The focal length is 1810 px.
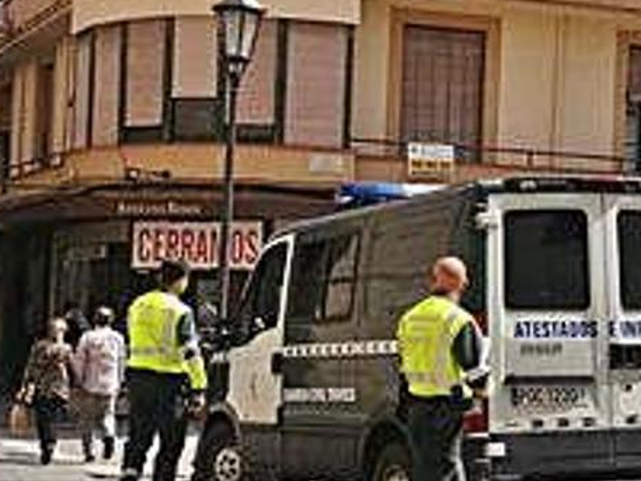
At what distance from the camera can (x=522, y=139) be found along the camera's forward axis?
100 ft

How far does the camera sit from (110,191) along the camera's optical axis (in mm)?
28309

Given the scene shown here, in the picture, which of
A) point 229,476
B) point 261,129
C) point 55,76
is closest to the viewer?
point 229,476

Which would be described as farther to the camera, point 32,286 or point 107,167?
point 32,286

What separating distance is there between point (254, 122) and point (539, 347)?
16837 mm

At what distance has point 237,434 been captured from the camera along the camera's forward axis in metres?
14.7

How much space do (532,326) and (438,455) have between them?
181cm

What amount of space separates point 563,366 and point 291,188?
16.5 meters

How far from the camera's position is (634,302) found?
12.0 m

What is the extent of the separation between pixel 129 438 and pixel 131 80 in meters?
16.5

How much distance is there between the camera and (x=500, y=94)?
30.3m

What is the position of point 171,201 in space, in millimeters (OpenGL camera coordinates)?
(-2288, 605, -27855)

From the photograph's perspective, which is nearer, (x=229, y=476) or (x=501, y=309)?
(x=501, y=309)

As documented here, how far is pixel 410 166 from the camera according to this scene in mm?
29231

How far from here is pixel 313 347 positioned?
1356 cm

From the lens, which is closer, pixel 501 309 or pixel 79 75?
pixel 501 309

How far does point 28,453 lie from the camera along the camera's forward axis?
2124 cm

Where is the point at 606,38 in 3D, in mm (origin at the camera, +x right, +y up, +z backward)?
(4869, 3438, -31083)

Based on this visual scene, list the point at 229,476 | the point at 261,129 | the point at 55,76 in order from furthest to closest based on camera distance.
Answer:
the point at 55,76
the point at 261,129
the point at 229,476

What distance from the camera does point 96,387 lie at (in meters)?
19.8

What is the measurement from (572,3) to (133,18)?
733 centimetres

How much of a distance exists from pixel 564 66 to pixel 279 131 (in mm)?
5580

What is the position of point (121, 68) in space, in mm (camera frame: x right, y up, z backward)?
(-3187, 2761, -28957)
